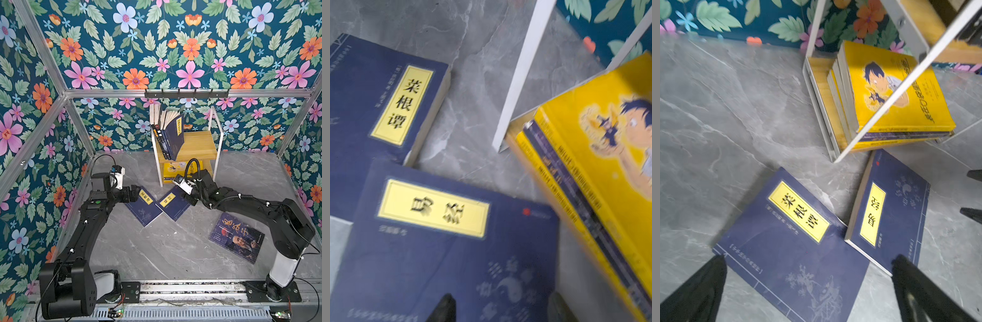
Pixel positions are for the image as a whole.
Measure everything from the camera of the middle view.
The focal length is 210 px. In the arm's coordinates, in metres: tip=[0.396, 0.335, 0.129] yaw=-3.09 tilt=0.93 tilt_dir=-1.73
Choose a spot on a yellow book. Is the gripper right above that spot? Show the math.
Yellow book: at (642, 213)
Where the gripper would land: (465, 296)
Offset right in the image ≈ 0.135 m
Offset up in the image ≈ 0.058 m
Image right, in the arm's axes = (cos(yaw), sin(yaw)) = (cos(-3.09), sin(-3.09)) = (-0.999, -0.052)
Image up, in the arm's axes = (-sin(yaw), cos(yaw)) = (0.052, -0.999)
Move = offset right · image right + offset up · image up = 0.135 · (-0.999, -0.052) + 0.058 · (0.052, -0.999) = (-0.132, -0.065) m
Goal = tip + move = (0.396, 0.335) + (-0.132, -0.065) = (0.264, 0.270) m
Length of the move = √((-0.132)² + (-0.065)²) = 0.147 m
Lined up (within 0.02 m)? 0.147 ≥ 0.02, so no
